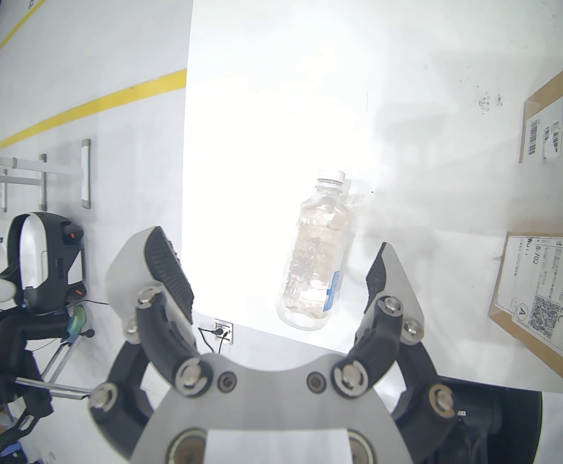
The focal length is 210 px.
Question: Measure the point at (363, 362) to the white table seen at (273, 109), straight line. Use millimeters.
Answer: 310 mm

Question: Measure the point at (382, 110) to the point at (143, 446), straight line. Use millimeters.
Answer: 320 mm

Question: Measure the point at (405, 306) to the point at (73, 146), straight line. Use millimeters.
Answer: 2163 mm

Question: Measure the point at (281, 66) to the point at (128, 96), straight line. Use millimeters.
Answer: 1448 mm

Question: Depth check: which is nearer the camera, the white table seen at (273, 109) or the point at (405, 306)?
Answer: the point at (405, 306)

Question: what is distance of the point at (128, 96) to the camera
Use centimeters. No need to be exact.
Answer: 123 cm

